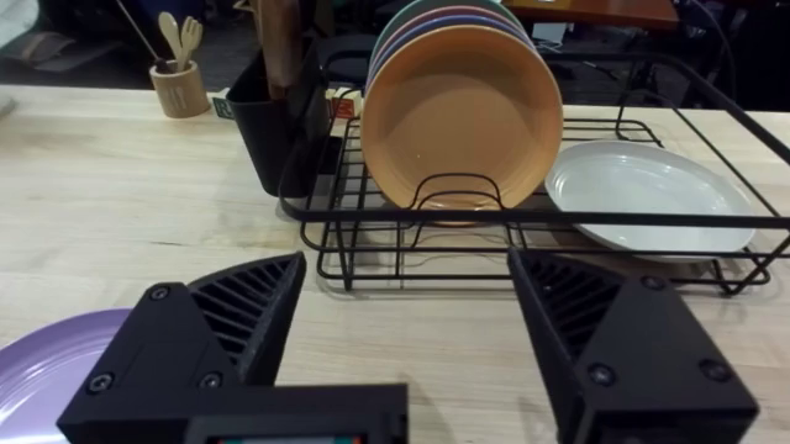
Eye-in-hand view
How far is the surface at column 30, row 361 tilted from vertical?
37°
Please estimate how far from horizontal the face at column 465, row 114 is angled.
71°
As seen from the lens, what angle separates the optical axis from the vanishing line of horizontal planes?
41°
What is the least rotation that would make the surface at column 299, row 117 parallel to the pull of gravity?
1°
